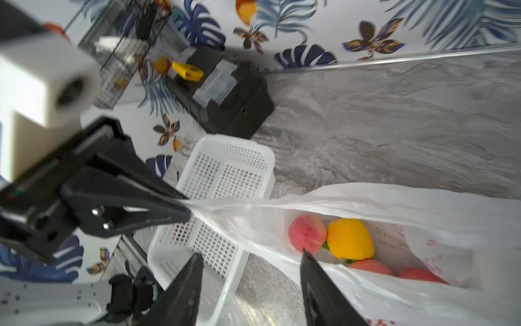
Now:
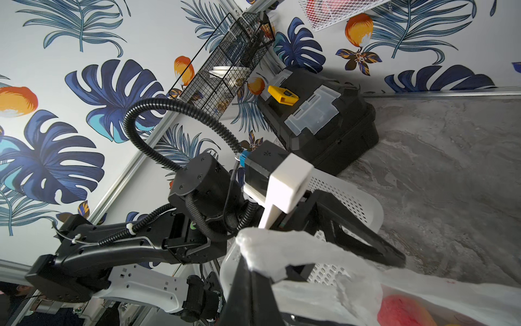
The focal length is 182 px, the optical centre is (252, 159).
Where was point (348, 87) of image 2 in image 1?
[242, 61]
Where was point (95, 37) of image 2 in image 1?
out of view
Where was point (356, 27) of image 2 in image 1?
[244, 7]
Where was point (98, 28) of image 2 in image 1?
out of view
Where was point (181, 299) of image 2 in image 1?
[103, 303]
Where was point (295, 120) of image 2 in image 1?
[202, 93]
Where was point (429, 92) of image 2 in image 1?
[304, 67]
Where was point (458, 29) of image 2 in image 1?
[310, 15]
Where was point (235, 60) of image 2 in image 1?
[128, 33]
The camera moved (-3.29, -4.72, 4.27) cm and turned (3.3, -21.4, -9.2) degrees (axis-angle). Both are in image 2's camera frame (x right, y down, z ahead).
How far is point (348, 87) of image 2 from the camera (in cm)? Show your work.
In image 1: (242, 61)
Lens distortion: small, but non-square pixels can throw off triangulation
Estimated depth ≈ 41.7 cm
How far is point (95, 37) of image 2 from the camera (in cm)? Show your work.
In image 1: out of view, so can't triangulate
Estimated depth ≈ 53.1 cm
